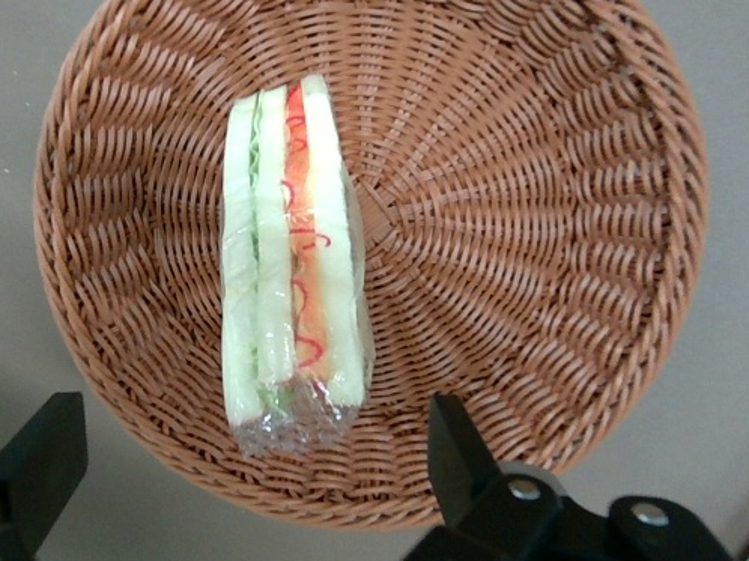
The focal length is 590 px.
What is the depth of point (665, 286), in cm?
24.7
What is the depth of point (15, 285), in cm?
33.1
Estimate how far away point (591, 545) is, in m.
0.097
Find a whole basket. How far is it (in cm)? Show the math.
Location: (519, 127)
Opposite edges: (59, 323), (678, 72)
Size in pixels = sqrt((678 - 59)^2 + (323 - 72)^2) = 668 px
Actual size: about 29.1 cm
Depth = focal length * actual size / size in pixels = 590 * 29.1 / 668 = 25.7 cm
